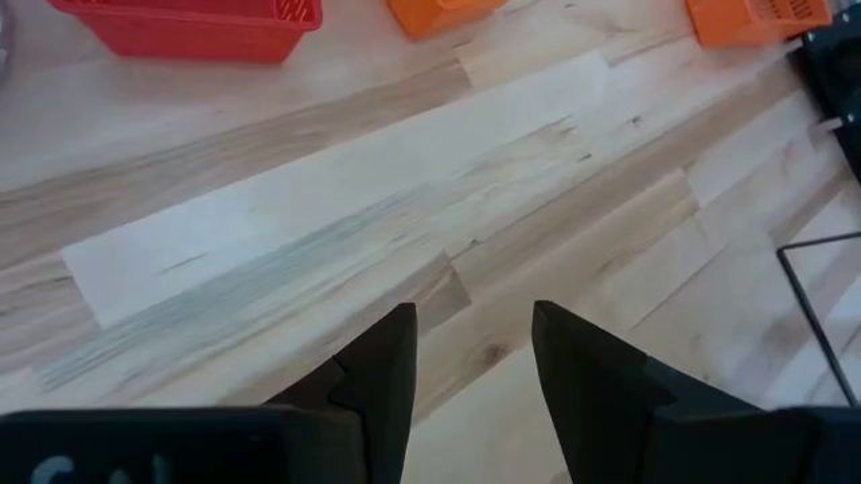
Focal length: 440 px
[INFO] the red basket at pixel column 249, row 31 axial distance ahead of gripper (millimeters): 145
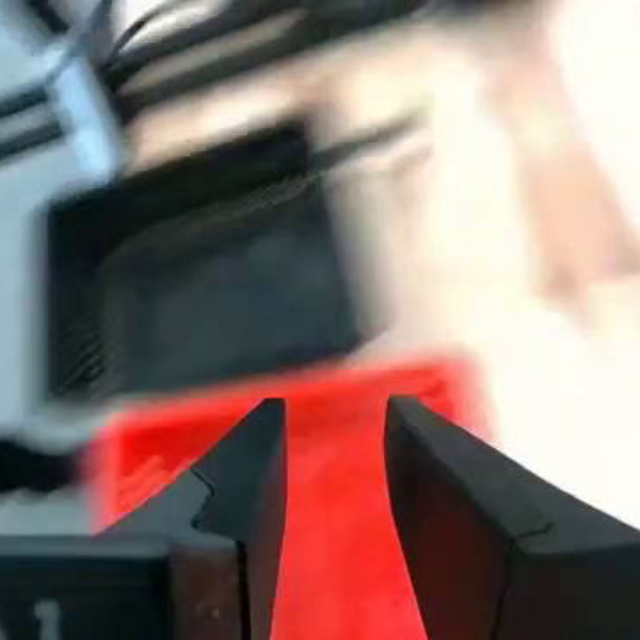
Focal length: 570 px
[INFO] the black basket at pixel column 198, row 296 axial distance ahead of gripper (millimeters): 184
